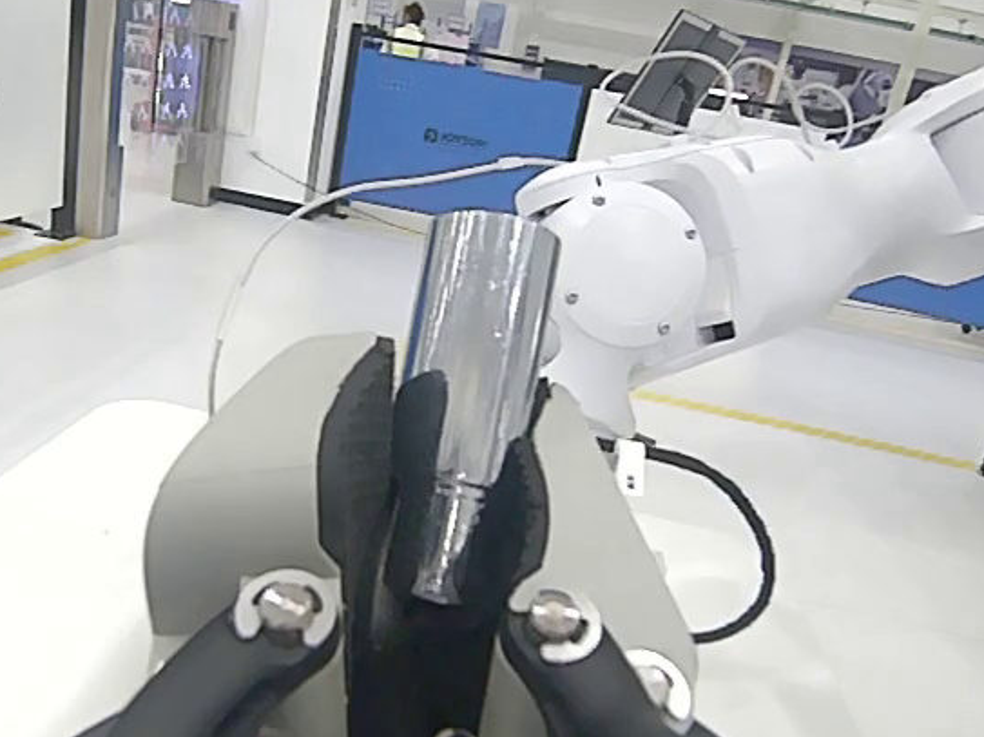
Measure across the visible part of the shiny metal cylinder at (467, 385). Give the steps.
True size ≈ 5.4 cm
Edge pixels: (425, 597), (502, 214)
Size in the image = sqrt((502 - 425)^2 + (597 - 214)^2) = 391 px
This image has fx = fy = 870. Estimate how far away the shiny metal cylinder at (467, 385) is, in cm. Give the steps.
Depth = focal length * true size / size in the image = 870 * 5.4 / 391 = 12.0 cm
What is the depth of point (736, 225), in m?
0.40
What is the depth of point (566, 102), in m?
5.06
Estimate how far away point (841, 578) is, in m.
2.11
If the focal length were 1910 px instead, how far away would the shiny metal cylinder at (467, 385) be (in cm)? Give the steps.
Depth = focal length * true size / size in the image = 1910 * 5.4 / 391 = 26.4 cm
